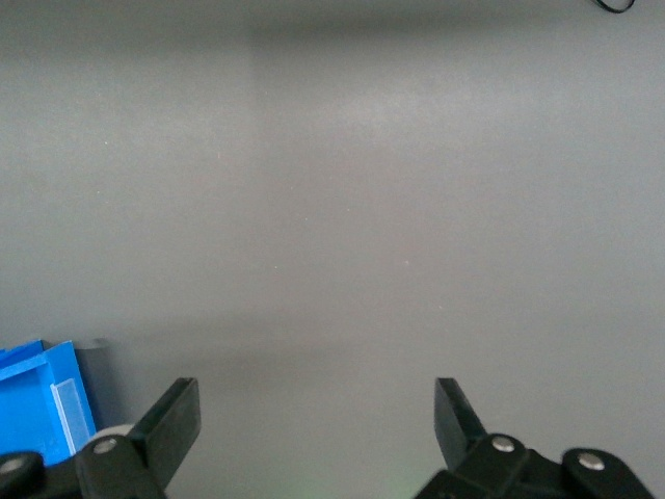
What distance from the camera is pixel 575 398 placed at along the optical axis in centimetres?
62.2

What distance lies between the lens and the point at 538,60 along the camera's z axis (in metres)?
0.547

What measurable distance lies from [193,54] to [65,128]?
0.679 ft

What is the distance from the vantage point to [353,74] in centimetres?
54.8

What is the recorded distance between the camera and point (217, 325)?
0.599 meters

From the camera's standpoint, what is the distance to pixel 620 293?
1.960ft

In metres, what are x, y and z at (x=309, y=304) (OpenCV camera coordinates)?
(-0.038, 0.078, 0.595)

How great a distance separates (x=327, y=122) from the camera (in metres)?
0.557

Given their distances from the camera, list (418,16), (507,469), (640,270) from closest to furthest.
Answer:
(507,469) → (418,16) → (640,270)

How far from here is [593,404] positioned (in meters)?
0.623

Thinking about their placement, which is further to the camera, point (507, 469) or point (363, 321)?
point (363, 321)

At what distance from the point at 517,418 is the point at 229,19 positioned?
72.2cm

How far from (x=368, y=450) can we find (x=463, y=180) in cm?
44.0

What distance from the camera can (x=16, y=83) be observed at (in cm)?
54.6

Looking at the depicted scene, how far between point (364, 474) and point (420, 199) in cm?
44.2

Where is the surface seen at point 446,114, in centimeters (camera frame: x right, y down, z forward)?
(15.4, -18.9, 55.7)

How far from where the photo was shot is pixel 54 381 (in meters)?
0.543

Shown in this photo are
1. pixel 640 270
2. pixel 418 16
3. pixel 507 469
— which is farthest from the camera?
pixel 640 270

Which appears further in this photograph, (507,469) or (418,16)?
(418,16)

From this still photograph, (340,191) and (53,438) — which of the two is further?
(53,438)

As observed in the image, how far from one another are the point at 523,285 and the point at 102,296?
624mm

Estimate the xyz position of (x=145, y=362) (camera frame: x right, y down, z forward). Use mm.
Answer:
(-287, 169, 606)

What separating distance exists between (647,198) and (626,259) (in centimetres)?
9.3
